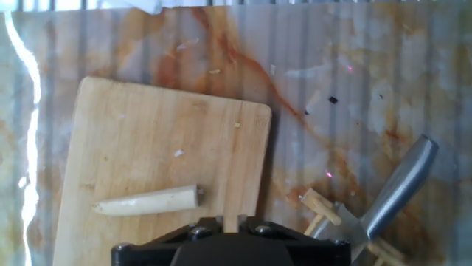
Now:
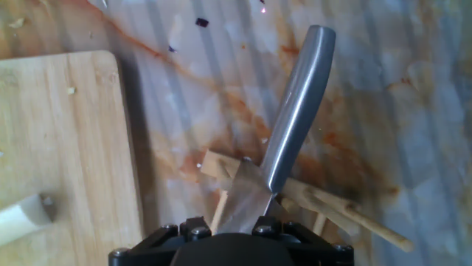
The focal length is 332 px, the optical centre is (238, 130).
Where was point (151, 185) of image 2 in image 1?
[265, 200]
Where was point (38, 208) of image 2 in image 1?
[197, 195]
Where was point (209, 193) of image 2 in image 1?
[301, 218]
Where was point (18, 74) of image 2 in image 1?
[208, 106]
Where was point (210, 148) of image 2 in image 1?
[312, 187]
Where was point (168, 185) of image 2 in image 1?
[276, 204]
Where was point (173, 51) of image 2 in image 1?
[307, 114]
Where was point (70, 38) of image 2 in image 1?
[243, 89]
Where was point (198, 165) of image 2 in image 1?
[299, 196]
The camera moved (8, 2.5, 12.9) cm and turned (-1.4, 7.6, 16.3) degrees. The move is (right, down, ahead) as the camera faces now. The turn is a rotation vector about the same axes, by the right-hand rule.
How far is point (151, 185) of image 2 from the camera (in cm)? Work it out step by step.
Same point in image 1: (265, 200)
Lens distortion: small
Corrected for the turn = (265, 200) rotated by (1.4, -7.6, -16.3) degrees = (239, 187)
Disparity in x = 239 − 151 = 88 px
Pixels from centre = 239 − 238 = 1 px
Depth = (focal length × move right − pixels from centre × move ahead) / disparity = (332 × 8 − 1 × 12.9) / 88 = (2656 − 12.9) / 88 = 2643.1 / 88 = 30.0 cm
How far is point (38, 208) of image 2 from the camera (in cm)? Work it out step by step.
Same point in image 1: (197, 195)
Lens distortion: small
Corrected for the turn = (197, 195) rotated by (1.4, -7.6, -16.3) degrees = (172, 203)
Disparity in x = 172 − 38 = 134 px
Pixels from centre = 172 − 238 = -66 px
Depth = (focal length × move right − pixels from centre × move ahead) / disparity = (332 × 8 − (-66) × 12.9) / 134 = (2656 − (-851.4)) / 134 = 3507.4 / 134 = 26.2 cm
